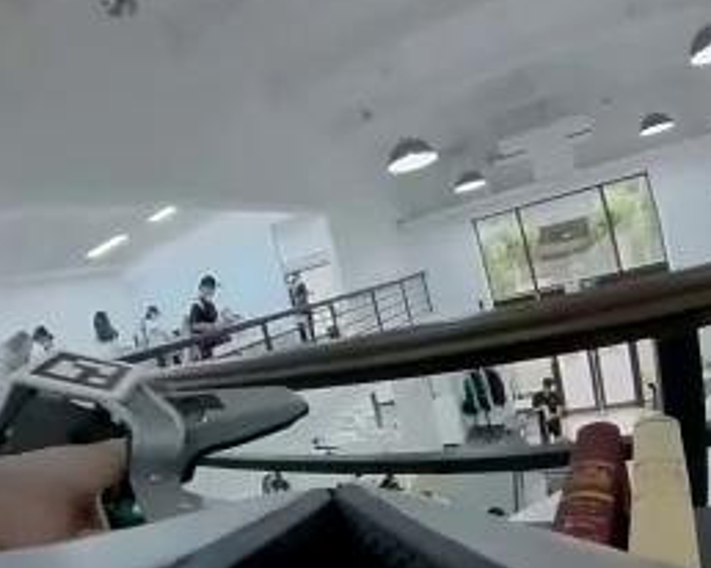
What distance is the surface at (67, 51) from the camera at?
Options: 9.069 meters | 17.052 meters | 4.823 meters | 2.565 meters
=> 2.565 meters
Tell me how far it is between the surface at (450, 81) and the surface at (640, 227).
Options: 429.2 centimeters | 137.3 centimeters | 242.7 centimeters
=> 429.2 centimeters
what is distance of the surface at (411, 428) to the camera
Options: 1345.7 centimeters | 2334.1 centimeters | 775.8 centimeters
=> 775.8 centimeters
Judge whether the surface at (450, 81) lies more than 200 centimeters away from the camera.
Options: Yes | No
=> Yes
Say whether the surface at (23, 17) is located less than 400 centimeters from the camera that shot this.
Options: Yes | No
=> Yes
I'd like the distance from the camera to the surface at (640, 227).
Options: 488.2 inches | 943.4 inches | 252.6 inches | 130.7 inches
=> 252.6 inches
